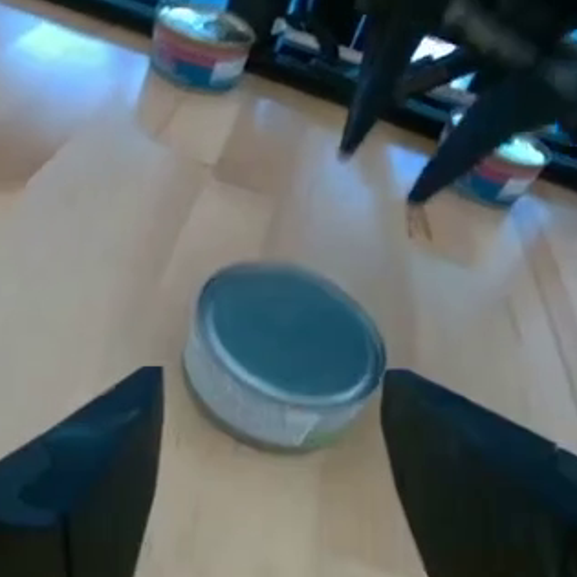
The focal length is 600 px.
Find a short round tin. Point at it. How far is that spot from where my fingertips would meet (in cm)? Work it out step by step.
Where the fingertips would meet: at (263, 395), depth ≈ 11.0 cm
Short round tin: at (283, 356), depth ≈ 24.4 cm
Ahead = object depth - fingertip depth = 24.4 - 11.0 = 13.4 cm
Right of the fingertips ≈ 2.1 cm
Down from the fingertips ≈ 0.7 cm
Straight-line distance = √(ahead² + right² + down²) = √(13.4² + 2.1² + 0.7²) = 13.6 cm
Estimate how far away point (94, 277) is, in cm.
29.7
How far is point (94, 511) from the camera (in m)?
0.063
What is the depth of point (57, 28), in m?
0.507
